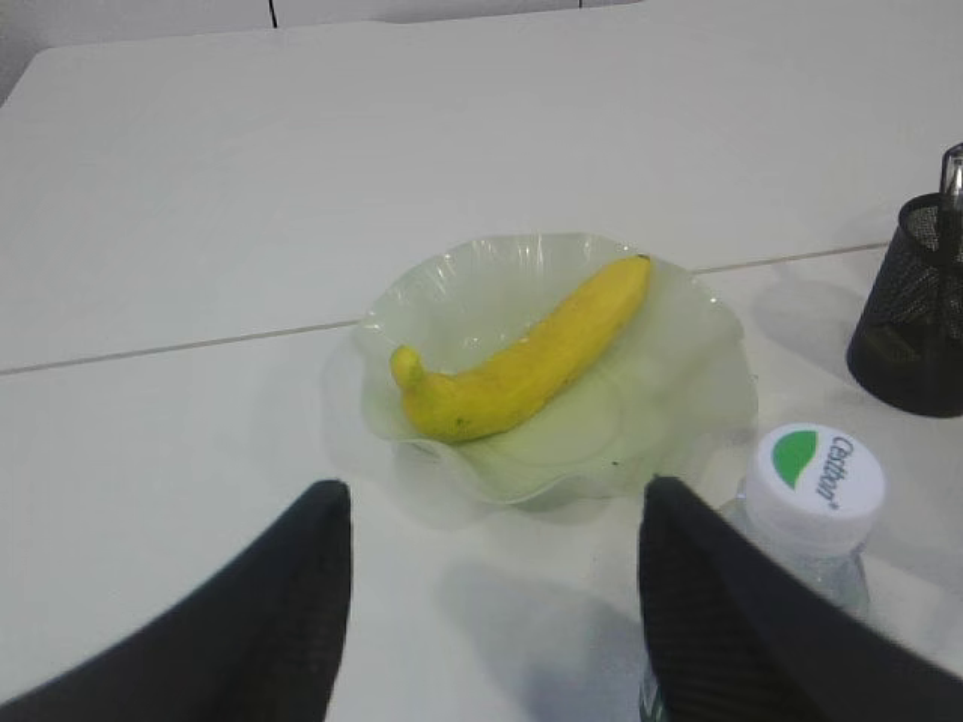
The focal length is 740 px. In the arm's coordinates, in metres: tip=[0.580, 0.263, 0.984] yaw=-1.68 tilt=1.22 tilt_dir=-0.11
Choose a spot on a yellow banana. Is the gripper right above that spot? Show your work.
Yellow banana: pixel (527, 361)
Spot straight below the gripper: below the picture
Error right in the picture ≈ 0.023 m
Error up in the picture ≈ 0.242 m
Picture right, in the arm's axes = (cos(yaw), sin(yaw)) = (cos(-1.68), sin(-1.68)) = (-0.109, -0.994)
Picture up, in the arm's axes = (-sin(yaw), cos(yaw)) = (0.994, -0.109)
Move = error right · picture right + error up · picture up = 0.023 · (-0.109, -0.994) + 0.242 · (0.994, -0.109) = (0.238, -0.049) m
Goal = tip + move = (0.580, 0.263) + (0.238, -0.049) = (0.818, 0.214) m
Length of the move = √(0.238² + (-0.049)²) = 0.243 m
Lined up (within 0.02 m)? 0.243 ≥ 0.02, so no
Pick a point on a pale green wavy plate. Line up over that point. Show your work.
Pale green wavy plate: pixel (707, 376)
Spot straight below the gripper: below the picture
Error right in the picture ≈ 0.123 m
Error up in the picture ≈ 0.230 m
Picture right, in the arm's axes = (cos(yaw), sin(yaw)) = (cos(-1.68), sin(-1.68)) = (-0.109, -0.994)
Picture up, in the arm's axes = (-sin(yaw), cos(yaw)) = (0.994, -0.109)
Move = error right · picture right + error up · picture up = 0.123 · (-0.109, -0.994) + 0.230 · (0.994, -0.109) = (0.215, -0.147) m
Goal = tip + move = (0.580, 0.263) + (0.215, -0.147) = (0.795, 0.116) m
Length of the move = √(0.215² + (-0.147)²) = 0.260 m
Lined up before the move (within 0.02 m)? 0.260 ≥ 0.02, so no
